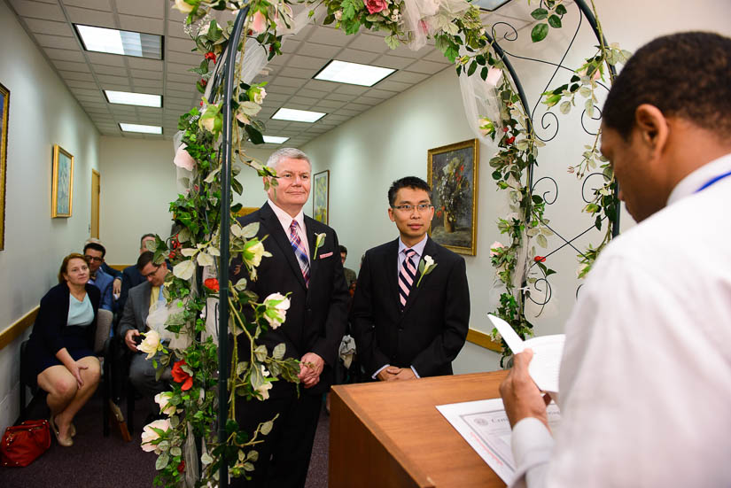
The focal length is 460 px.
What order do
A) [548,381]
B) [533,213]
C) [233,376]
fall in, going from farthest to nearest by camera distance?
[533,213], [233,376], [548,381]

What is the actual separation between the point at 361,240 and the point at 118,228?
5.91 metres

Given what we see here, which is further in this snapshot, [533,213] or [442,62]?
[442,62]

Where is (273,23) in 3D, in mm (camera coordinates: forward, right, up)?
(1421, -285, 683)

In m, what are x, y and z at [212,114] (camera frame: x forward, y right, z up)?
(1.28, -0.43, 0.36)

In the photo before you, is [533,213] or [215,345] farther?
[533,213]

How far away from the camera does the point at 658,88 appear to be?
654 millimetres

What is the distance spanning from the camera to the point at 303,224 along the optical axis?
2299 mm

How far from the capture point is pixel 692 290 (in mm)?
502

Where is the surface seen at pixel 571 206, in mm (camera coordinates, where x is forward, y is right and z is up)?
(3406, 1527, 276)

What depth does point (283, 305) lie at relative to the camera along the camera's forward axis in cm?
137

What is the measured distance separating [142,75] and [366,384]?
217 inches

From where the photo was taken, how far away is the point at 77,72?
5.35 metres

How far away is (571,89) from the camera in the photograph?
6.27ft

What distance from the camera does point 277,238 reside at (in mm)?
2135

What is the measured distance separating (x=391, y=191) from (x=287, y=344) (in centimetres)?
98

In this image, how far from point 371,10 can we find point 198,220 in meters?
0.96

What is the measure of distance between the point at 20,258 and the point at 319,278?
322 cm

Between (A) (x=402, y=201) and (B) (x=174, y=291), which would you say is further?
(A) (x=402, y=201)

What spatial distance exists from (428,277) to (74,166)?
6.17m

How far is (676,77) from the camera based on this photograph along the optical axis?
645 mm

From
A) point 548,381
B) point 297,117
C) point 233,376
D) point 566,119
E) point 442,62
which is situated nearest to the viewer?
point 548,381

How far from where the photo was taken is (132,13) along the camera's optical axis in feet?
12.3
